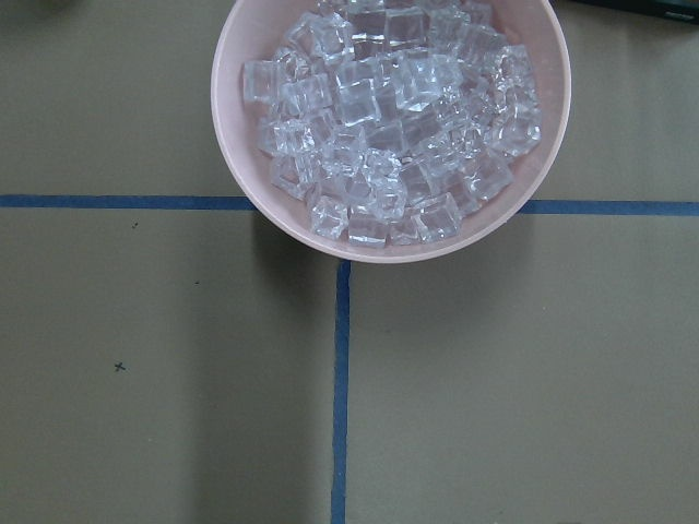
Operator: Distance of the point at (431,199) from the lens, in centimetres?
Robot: Approximately 31.8cm.
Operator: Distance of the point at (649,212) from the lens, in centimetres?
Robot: Approximately 37.0cm.
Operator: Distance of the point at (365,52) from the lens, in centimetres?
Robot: Approximately 32.7cm.
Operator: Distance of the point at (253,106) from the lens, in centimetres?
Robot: Approximately 32.2cm.
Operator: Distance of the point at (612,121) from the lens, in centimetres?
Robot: Approximately 37.6cm.
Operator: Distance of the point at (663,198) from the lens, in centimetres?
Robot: Approximately 37.1cm.
